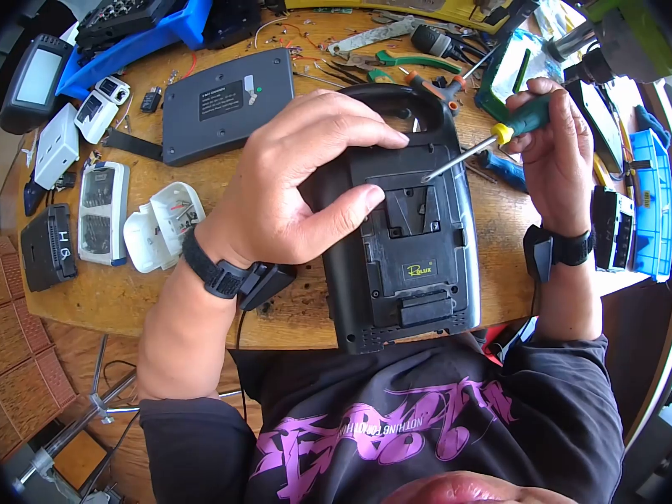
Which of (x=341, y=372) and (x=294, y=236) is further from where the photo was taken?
(x=341, y=372)

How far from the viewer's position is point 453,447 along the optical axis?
0.179 meters

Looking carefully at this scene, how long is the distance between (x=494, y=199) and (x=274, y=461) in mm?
390

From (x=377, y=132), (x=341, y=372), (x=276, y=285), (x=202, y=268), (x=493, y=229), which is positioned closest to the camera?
(x=377, y=132)

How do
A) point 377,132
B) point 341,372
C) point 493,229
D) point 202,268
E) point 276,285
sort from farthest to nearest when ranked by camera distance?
point 341,372 > point 493,229 > point 276,285 > point 202,268 > point 377,132

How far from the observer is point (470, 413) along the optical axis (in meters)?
0.204

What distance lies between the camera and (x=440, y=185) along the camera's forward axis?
182 millimetres

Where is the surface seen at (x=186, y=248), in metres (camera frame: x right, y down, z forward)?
(-0.131, -0.004, 0.200)

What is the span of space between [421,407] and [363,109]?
12.13 inches

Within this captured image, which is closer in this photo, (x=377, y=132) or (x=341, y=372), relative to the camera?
(x=377, y=132)

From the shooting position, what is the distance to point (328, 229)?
16.6cm

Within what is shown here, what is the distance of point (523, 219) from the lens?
10.84 inches

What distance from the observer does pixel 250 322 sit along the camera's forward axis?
0.954 feet

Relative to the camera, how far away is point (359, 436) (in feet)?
0.711

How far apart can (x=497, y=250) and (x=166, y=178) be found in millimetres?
428

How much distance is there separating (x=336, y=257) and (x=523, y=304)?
0.942ft

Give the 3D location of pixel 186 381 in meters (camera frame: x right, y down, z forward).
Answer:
(-0.160, 0.138, 0.217)

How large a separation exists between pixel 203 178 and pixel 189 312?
0.158 m

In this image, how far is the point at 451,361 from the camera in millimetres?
296

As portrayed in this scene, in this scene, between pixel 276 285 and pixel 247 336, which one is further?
pixel 247 336

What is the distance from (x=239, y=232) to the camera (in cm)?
18.2

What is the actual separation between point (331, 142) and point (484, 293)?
27.0 centimetres

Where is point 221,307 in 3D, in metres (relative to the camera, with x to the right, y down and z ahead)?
(-0.106, 0.051, 0.220)
